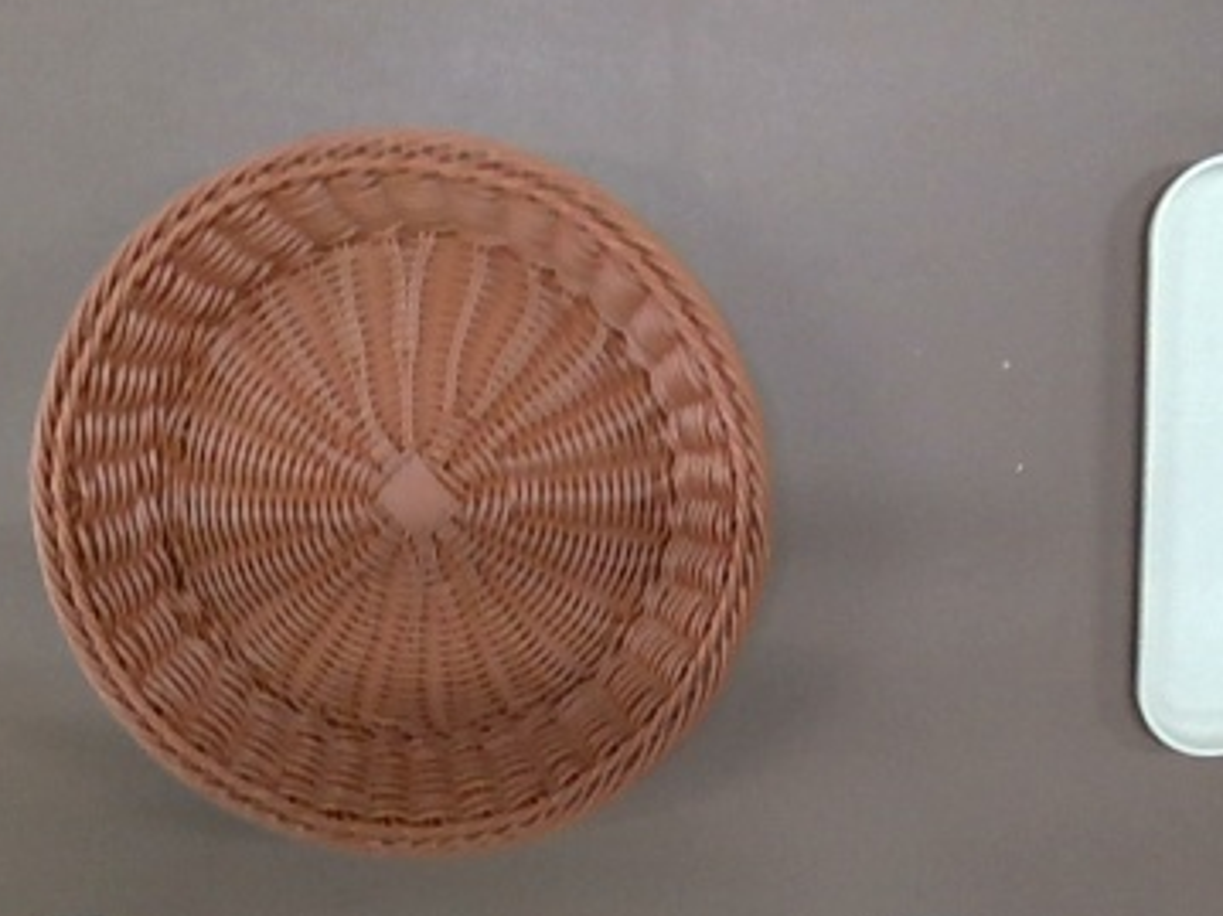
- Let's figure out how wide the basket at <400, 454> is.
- 29 cm or so.
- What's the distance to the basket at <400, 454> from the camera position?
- Looks like 57 cm.
